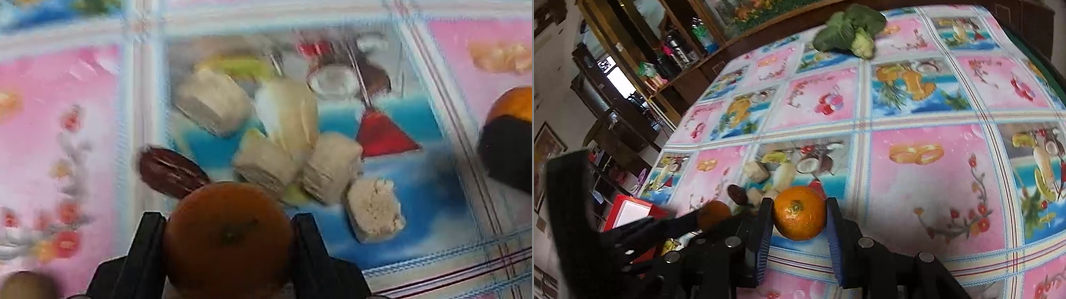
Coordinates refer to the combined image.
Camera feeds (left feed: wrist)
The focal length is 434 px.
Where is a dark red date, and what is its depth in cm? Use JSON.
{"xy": [172, 172], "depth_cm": 16.3}
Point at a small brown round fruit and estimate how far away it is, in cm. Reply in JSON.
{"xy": [26, 296], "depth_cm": 12.9}
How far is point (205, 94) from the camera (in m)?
0.171
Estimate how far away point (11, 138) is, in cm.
18.7
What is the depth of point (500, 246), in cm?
15.2
